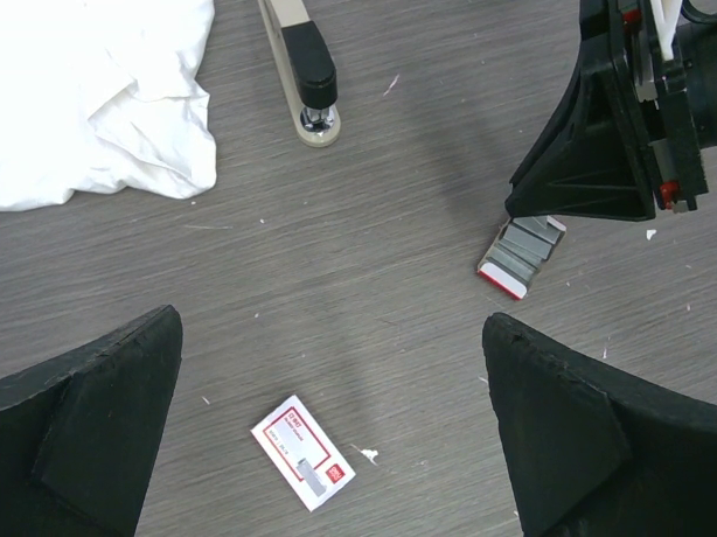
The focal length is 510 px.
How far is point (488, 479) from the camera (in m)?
0.351
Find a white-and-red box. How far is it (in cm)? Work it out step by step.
Pixel: (311, 464)
Opposite edges: (272, 413), (333, 493)
Span in the image = sqrt((333 - 272)^2 + (493 - 413)^2) = 101 px
Actual span: about 6.6 cm
Distance = focal length * actual span / span in the image = 510 * 6.6 / 101 = 33.3 cm
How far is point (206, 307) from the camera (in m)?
0.373
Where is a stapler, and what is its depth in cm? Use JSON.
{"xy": [305, 64], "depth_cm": 34.8}
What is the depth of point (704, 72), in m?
0.204
